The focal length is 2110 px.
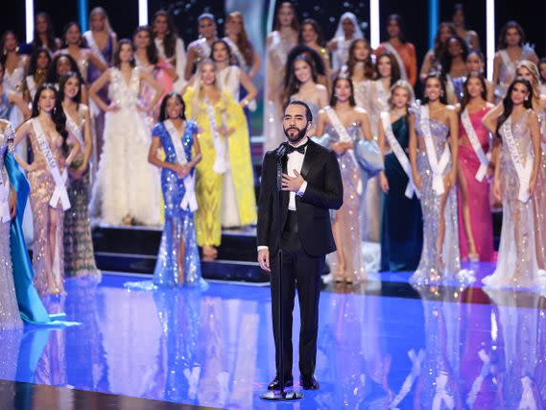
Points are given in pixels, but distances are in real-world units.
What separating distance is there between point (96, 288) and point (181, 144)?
136 cm

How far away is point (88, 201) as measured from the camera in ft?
60.8

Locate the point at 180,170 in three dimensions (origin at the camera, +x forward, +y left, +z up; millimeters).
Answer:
(17066, 746, 280)

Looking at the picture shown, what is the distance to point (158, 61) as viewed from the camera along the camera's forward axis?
21.3m

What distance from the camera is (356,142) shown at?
1734 centimetres

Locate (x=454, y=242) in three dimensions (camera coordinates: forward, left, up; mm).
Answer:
(17462, -1504, -310)

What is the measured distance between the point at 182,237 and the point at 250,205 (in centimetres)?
304

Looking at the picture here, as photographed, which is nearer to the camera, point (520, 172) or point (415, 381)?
point (415, 381)

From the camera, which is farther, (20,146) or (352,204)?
(20,146)

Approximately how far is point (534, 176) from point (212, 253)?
325 centimetres

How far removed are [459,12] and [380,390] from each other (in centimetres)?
1380

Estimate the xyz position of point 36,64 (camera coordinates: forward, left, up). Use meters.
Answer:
(20.34, 2.28, 1.35)

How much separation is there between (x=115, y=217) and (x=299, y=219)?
11010 millimetres

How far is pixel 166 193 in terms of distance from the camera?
17270 millimetres

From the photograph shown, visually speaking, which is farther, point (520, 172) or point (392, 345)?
point (520, 172)

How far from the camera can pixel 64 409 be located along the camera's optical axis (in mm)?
9497

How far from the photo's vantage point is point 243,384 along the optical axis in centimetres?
1039

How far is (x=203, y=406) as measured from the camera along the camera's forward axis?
31.4 feet

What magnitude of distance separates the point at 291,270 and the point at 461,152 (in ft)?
31.1

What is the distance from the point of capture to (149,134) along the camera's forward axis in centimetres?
2072

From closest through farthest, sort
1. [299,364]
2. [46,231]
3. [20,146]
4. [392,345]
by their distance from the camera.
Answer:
[299,364] < [392,345] < [46,231] < [20,146]

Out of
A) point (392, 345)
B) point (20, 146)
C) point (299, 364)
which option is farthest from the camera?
point (20, 146)

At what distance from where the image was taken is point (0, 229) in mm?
13282
